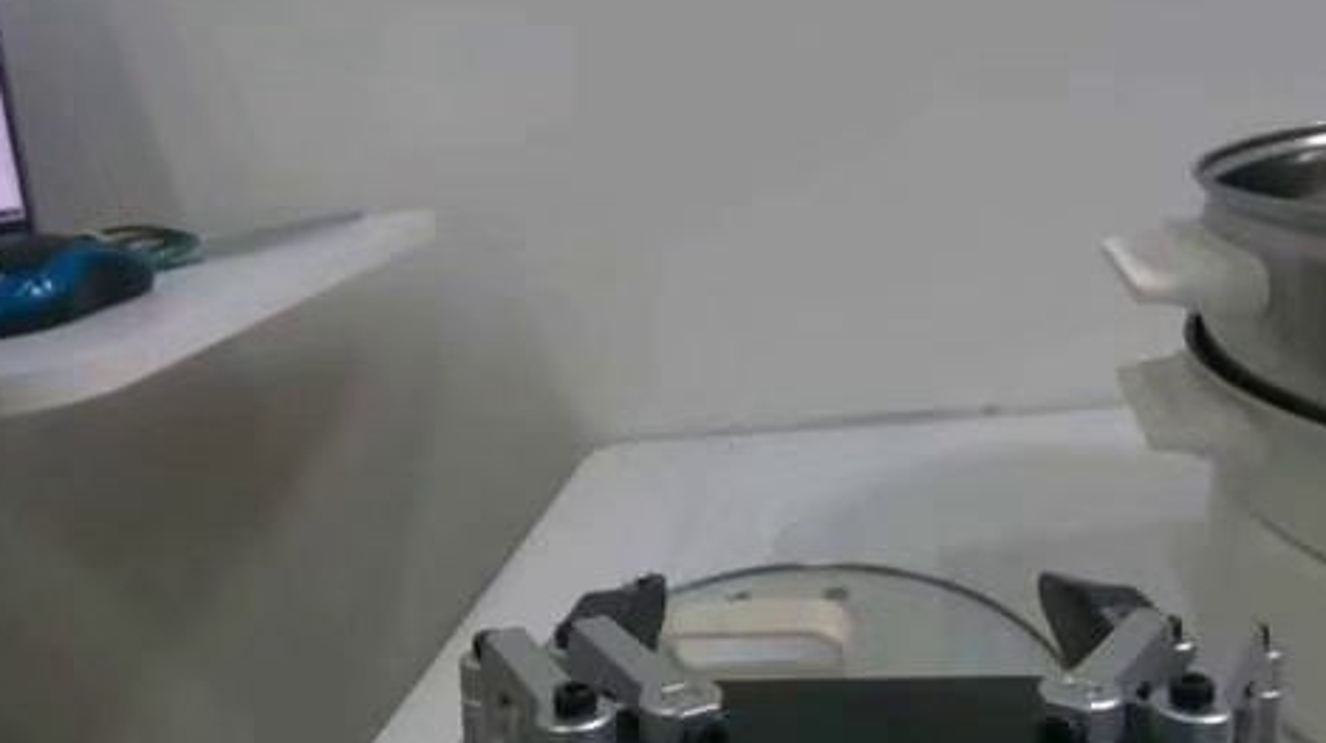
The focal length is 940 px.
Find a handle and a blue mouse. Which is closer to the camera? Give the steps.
Handle: at (1177, 264), depth ≈ 34.5 cm
Blue mouse: at (35, 278), depth ≈ 39.5 cm
Comparison: 34.5 < 39.5
Closer to the camera: handle
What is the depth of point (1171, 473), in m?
0.600
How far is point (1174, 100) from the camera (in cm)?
64.5
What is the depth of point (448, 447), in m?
0.795
